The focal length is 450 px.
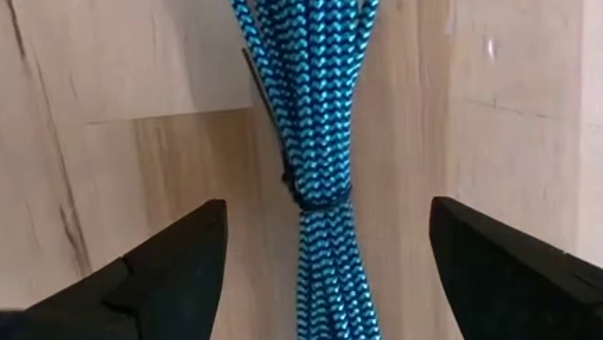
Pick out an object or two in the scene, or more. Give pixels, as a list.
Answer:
- blue-teal cable (308, 96)

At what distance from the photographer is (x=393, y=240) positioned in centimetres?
12.5

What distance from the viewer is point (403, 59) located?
0.369ft

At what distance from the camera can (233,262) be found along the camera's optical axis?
124 millimetres

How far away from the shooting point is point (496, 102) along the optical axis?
0.117m

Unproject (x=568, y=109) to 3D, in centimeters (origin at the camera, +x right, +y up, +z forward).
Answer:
(7.1, 1.6, 11.9)

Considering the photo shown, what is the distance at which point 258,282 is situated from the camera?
0.126 m

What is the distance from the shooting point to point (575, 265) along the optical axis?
0.072m

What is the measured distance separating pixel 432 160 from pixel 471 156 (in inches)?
0.42

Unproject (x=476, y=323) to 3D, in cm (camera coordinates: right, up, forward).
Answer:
(3.3, -2.9, 8.7)

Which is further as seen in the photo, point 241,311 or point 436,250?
point 241,311

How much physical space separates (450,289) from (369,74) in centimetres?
5.4

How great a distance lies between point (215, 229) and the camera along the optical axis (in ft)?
0.295

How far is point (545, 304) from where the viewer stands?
68mm

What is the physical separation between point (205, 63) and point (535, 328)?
87 millimetres

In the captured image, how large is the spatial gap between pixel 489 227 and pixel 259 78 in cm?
6.2
